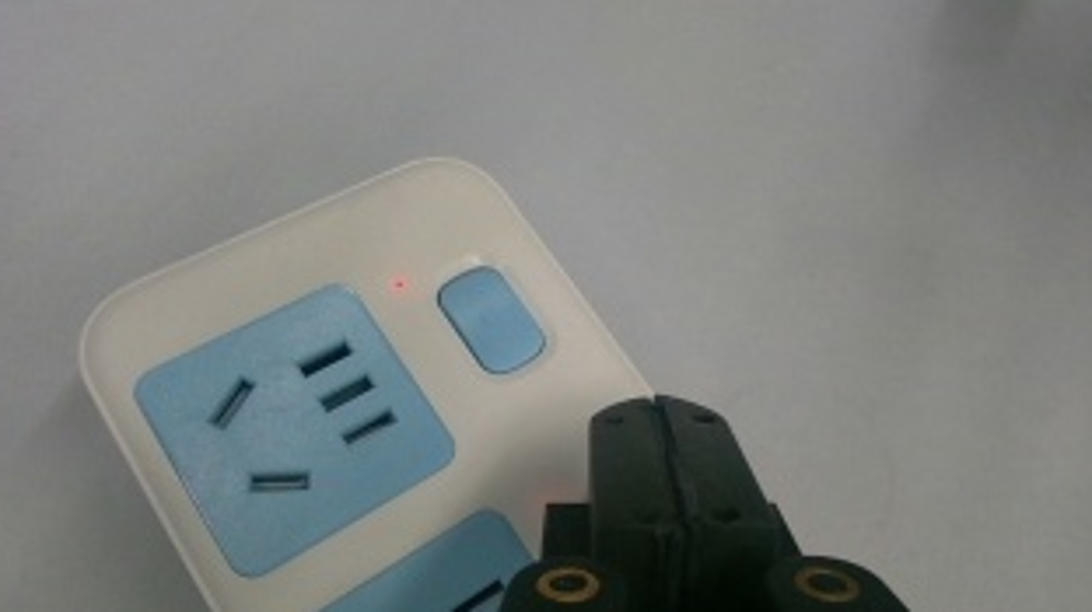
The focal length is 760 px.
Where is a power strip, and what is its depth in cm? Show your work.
Location: (355, 372)
Edges: (175, 545), (589, 311)
Size in the image = sqrt((589 - 175)**2 + (545 - 311)**2) = 476 px
Real size ~ 6.9 cm
Distance from the camera = focal length * real size / size in the image = 760 * 6.9 / 476 = 11.0 cm
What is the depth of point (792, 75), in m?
0.190
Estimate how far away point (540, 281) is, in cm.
12.5
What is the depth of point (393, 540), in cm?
10.6
